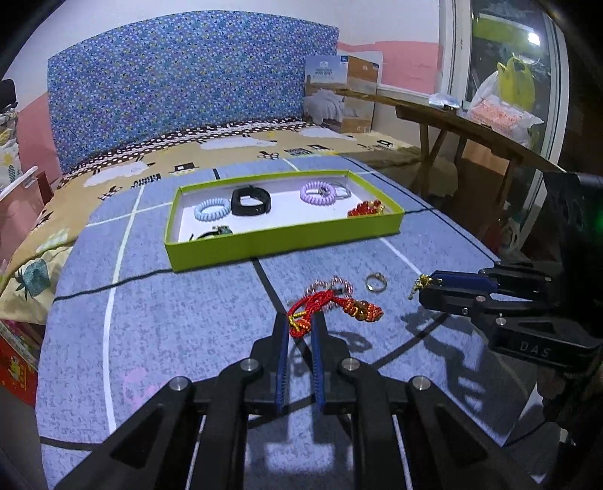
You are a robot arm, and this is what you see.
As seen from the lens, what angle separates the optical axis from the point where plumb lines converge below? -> ~53 deg.
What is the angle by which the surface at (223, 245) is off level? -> ~90 deg.
